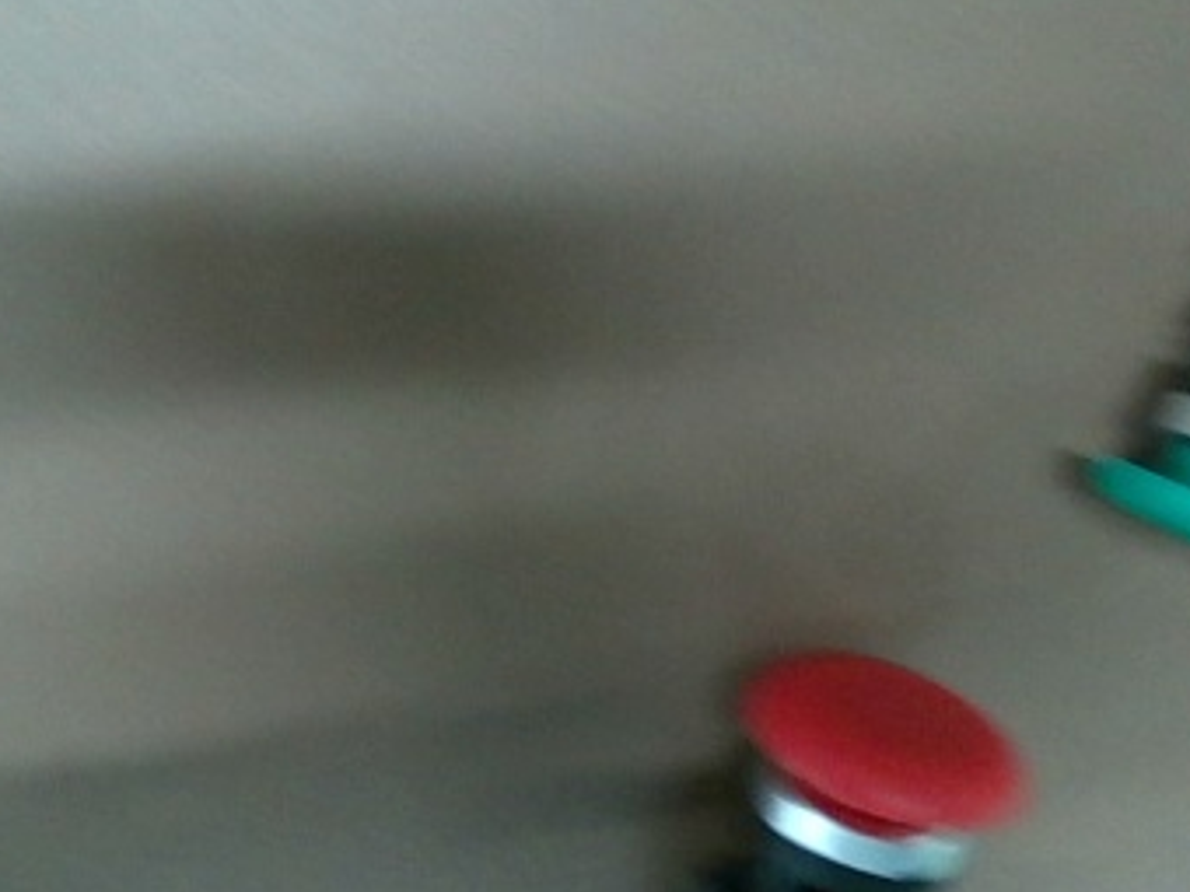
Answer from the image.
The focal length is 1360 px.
the red button at 883,746 depth from viewpoint: 0.190 meters
object length the red button at 883,746: 0.039 meters
